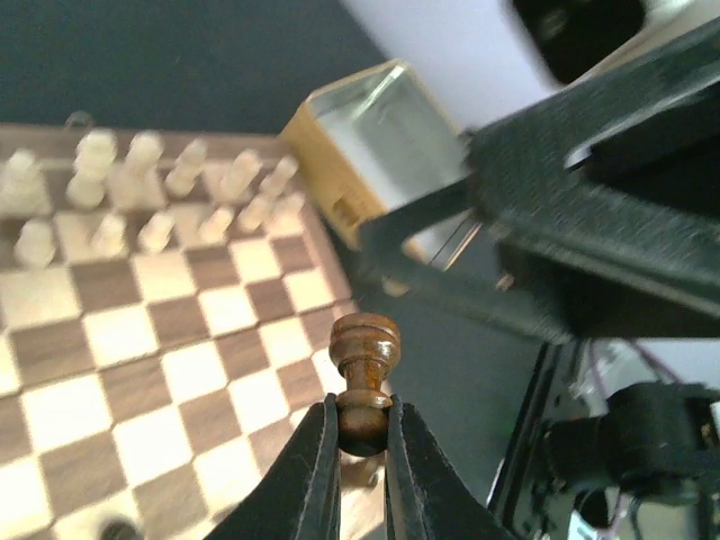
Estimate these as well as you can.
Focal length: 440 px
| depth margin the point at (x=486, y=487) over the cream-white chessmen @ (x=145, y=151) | 5.9 inches |
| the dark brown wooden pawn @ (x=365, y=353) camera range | 3.6 inches |
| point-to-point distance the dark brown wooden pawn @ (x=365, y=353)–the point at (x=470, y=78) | 23.0 inches |
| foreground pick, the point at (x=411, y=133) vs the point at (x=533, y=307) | the point at (x=533, y=307) |
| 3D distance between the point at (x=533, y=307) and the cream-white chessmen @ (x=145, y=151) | 8.1 inches |
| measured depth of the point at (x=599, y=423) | 15.2 inches |
